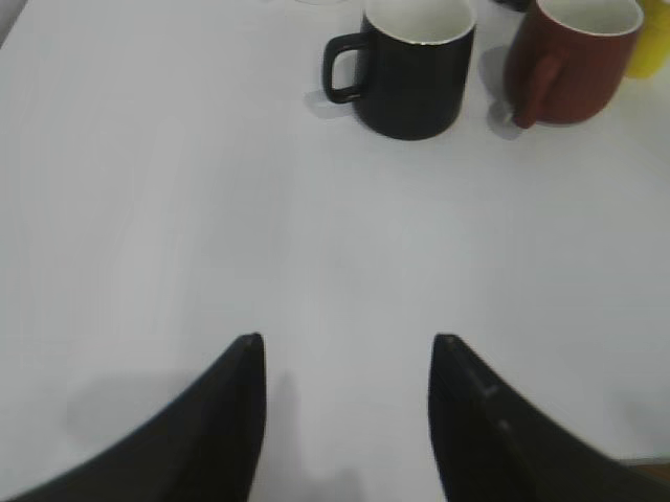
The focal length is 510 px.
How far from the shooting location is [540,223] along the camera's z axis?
1.193 ft

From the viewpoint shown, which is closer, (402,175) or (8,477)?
(8,477)

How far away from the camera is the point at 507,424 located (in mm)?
80

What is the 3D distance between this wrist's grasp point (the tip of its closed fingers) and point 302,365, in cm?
18.3

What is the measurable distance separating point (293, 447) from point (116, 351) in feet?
0.382

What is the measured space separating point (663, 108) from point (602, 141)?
0.258 ft

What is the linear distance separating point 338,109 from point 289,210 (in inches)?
4.58

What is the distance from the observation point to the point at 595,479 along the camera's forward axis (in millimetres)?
65

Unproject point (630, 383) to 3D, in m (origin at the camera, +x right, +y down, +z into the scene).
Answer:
(0.168, 0.085, 0.296)

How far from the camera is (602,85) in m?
0.390

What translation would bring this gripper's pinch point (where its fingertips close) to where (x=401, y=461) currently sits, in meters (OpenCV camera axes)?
(0.032, 0.086, 0.147)

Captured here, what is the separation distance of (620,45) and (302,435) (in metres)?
0.340

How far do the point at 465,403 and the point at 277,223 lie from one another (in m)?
0.277

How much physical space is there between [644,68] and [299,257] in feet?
1.183

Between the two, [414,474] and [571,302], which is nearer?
[414,474]

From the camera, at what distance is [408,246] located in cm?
34.9

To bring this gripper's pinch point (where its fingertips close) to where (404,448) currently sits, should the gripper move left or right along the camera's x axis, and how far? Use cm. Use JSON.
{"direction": "right", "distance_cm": 3.4}

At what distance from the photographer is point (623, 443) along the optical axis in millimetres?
276

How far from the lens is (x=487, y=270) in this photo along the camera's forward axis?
33.9 centimetres

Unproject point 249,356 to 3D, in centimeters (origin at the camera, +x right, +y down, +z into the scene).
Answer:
(-1.7, 2.5, 10.4)

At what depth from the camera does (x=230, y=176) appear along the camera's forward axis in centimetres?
38.3

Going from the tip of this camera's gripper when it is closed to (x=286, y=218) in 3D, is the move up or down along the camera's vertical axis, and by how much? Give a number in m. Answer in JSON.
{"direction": "up", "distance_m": 0.043}

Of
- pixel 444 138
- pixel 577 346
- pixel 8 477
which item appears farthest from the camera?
pixel 444 138

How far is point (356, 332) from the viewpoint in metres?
0.310

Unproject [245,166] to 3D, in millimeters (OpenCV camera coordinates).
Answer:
(-68, -51, 389)

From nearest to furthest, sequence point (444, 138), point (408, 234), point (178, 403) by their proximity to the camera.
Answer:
point (178, 403), point (408, 234), point (444, 138)
